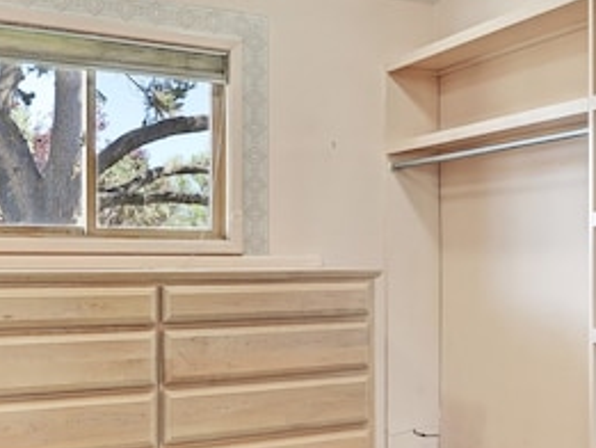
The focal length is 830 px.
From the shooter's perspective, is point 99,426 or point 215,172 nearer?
point 99,426

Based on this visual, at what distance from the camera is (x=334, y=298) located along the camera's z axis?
10.5 ft

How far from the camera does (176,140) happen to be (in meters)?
3.66

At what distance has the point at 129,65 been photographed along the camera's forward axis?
3.52 metres

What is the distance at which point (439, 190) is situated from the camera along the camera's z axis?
4.11 m

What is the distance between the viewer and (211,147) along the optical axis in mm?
3708

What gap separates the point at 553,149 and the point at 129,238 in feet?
5.91

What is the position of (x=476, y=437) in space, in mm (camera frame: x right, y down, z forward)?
(844, 1010, 3802)

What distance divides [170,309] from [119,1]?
1.35m

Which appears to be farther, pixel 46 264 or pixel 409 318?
pixel 409 318

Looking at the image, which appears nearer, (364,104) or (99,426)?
(99,426)

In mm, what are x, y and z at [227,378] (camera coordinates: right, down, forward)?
(-253, 563, 3003)

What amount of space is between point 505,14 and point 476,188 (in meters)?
0.83

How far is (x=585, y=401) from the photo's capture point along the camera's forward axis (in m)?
3.21

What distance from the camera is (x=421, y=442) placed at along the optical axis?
401 centimetres

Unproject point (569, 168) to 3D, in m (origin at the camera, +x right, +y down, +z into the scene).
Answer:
(1.11, -0.23, 3.31)

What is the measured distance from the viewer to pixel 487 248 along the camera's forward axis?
12.4 feet

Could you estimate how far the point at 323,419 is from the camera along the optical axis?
10.3 feet

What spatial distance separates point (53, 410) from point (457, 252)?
2.05 metres

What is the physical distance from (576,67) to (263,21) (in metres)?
1.38

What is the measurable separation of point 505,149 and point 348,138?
79 cm
